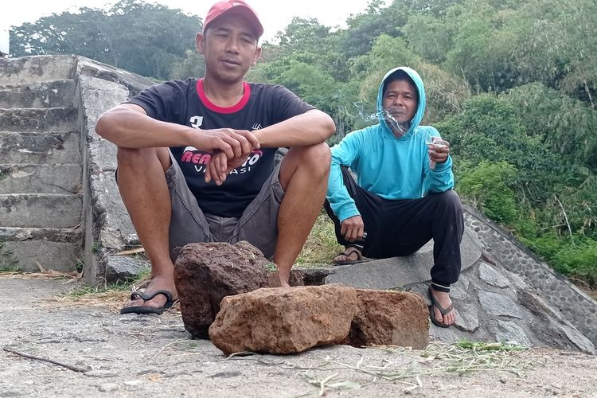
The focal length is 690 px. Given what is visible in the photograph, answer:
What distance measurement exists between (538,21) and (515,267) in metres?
6.06

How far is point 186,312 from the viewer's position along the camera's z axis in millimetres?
2510

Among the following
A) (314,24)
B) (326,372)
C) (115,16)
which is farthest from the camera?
(115,16)

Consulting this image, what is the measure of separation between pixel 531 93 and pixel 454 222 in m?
6.81

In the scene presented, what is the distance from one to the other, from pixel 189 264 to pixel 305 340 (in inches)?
24.8

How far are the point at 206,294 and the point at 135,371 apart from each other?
0.59 metres

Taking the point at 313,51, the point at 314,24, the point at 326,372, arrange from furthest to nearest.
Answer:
the point at 314,24, the point at 313,51, the point at 326,372

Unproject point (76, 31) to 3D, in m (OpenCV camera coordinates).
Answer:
(-8.85, -6.66, 27.58)

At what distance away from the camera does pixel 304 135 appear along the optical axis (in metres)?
3.07

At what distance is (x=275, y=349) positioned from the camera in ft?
6.86

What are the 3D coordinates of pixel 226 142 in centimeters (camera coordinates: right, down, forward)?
(-29, -23, 284)

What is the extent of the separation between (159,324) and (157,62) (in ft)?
83.9

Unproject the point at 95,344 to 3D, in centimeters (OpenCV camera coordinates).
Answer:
(-71, 50, 240)

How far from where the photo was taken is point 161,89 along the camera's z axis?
3.34 m

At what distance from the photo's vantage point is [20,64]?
23.9 ft

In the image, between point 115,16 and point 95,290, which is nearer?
point 95,290

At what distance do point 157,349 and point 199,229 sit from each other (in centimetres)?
101

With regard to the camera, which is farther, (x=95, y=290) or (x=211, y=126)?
(x=95, y=290)

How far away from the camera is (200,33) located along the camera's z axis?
362 centimetres

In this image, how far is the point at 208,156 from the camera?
131 inches

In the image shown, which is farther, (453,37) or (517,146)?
(453,37)

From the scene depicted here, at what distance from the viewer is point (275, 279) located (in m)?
2.95

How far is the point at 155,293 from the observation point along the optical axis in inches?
120
